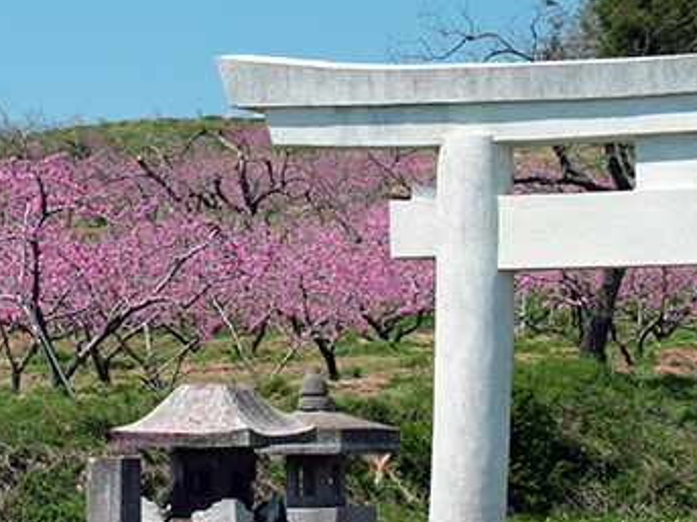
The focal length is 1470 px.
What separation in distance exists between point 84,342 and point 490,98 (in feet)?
48.8

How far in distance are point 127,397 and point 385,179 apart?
22.3 meters

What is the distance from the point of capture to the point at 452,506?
8.71 metres

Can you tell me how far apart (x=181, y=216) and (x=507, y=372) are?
69.3ft

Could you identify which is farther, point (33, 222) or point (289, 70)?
point (33, 222)

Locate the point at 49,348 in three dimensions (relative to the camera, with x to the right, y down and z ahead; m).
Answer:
(-3.64, 1.07, 17.65)

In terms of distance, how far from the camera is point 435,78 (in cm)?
889

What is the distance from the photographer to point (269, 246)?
24.6 m

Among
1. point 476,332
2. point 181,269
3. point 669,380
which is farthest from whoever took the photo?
point 181,269

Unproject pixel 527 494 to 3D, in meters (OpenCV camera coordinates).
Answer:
(1.95, 2.58, 16.51)

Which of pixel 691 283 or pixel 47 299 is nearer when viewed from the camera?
pixel 47 299

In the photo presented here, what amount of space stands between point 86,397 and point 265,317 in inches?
327

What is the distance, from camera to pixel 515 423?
16176 millimetres

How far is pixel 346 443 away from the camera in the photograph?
28.7 ft

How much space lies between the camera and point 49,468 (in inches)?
616

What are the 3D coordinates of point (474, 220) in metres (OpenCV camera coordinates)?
(0.74, -0.24, 8.77)

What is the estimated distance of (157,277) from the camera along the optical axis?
927 inches

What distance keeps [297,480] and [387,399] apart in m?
7.95

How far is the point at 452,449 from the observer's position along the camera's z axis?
28.6ft

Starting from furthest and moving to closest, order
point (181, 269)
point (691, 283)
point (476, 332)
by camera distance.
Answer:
point (691, 283) > point (181, 269) > point (476, 332)

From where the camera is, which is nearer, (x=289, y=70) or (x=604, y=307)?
(x=289, y=70)

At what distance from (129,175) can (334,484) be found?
1072 inches

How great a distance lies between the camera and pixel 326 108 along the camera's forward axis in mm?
9166
